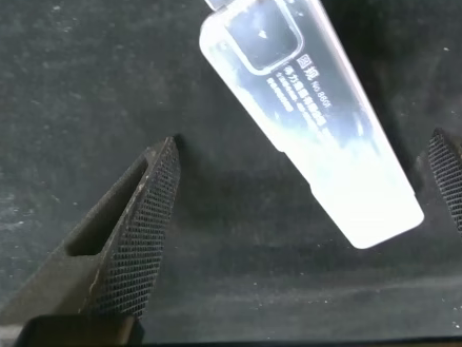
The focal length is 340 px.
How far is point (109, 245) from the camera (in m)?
0.076
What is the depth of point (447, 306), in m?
0.219
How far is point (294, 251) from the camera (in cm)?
16.3
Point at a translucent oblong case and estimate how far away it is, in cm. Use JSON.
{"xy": [309, 115], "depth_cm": 11.2}
